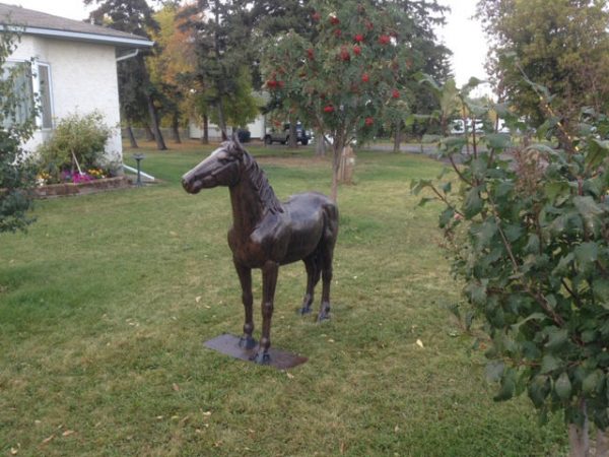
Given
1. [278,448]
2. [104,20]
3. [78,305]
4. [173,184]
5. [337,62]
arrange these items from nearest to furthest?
1. [278,448]
2. [78,305]
3. [337,62]
4. [173,184]
5. [104,20]

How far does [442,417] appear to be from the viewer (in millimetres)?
3748

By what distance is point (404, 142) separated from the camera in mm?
46406

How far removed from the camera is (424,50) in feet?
96.4

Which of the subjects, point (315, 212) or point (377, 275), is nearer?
point (315, 212)

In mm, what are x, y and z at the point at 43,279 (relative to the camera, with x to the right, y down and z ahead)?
(-3312, 650, 6641)

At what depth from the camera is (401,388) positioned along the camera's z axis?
13.5 feet

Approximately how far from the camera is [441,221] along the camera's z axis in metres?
2.41

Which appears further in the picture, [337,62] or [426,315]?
[337,62]

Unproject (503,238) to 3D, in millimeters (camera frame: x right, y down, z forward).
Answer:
(796, 38, 2092)

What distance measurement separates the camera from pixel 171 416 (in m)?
3.74

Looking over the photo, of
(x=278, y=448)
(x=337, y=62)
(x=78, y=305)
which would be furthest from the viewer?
(x=337, y=62)

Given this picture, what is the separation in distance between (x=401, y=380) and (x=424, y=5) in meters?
31.6

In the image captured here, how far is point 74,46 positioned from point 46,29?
44.1 inches

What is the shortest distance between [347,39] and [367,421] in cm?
662

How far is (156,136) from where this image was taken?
112ft

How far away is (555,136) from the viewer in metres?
2.47

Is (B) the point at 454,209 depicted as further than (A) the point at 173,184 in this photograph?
No

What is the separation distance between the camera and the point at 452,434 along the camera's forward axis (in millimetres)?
3531

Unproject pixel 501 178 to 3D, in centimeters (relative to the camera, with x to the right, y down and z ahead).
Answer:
(82, -21, 218)

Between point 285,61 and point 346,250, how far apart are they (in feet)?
10.7

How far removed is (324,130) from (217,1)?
23020 millimetres

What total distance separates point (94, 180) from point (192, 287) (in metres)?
8.43
